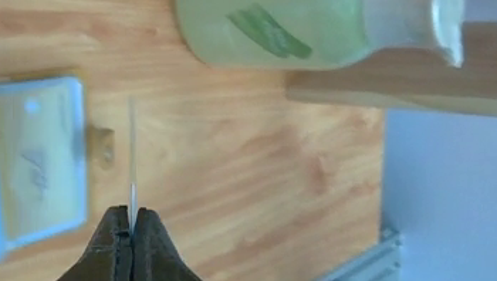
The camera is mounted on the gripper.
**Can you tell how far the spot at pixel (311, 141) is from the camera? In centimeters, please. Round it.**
Close to 64 centimeters.

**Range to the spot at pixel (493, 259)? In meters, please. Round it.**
Approximately 0.80 meters.

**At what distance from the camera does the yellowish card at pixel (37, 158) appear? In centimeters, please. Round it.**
Roughly 34 centimeters from the viewpoint.

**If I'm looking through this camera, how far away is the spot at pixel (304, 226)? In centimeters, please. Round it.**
That's 65 centimeters.

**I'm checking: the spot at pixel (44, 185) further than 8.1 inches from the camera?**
yes

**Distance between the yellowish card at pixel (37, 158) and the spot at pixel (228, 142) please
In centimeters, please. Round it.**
Close to 21 centimeters.

